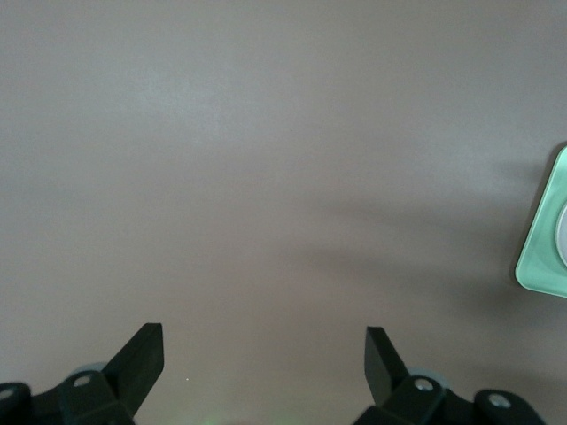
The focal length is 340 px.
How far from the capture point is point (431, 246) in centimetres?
60.7

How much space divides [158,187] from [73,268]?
0.225 metres

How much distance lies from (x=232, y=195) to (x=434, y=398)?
52.5cm

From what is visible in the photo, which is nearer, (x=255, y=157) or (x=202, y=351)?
(x=255, y=157)

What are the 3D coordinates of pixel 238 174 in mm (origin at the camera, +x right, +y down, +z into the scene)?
(-82, -71, 591)

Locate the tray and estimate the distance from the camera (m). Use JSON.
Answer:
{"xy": [540, 257], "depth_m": 0.600}

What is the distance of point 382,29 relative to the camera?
1.792 ft

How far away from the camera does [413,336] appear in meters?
0.638

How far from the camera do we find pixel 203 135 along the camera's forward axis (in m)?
0.581

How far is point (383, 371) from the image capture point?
0.121 meters

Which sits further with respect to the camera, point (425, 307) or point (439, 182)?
point (425, 307)

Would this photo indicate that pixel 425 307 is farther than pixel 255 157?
Yes

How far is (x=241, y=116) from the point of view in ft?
1.882

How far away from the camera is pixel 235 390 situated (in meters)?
0.665

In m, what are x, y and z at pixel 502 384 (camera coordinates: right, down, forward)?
(0.414, 0.323, 0.651)

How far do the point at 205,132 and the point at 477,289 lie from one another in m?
0.556

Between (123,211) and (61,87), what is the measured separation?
0.749 feet

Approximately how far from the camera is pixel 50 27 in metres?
0.554
